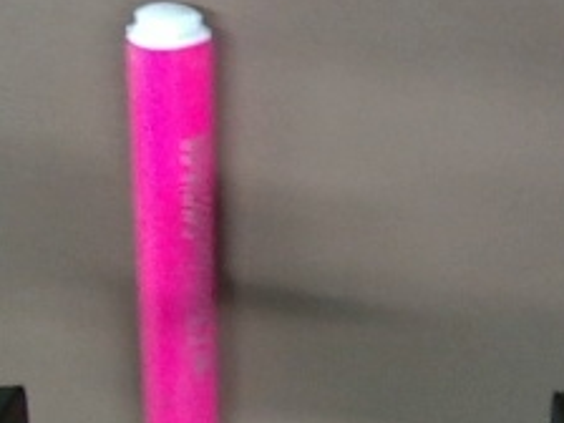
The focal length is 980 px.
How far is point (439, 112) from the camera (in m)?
0.195
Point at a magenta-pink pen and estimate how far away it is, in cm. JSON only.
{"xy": [169, 39], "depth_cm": 17.9}
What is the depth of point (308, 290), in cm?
20.8
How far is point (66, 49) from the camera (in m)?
0.193
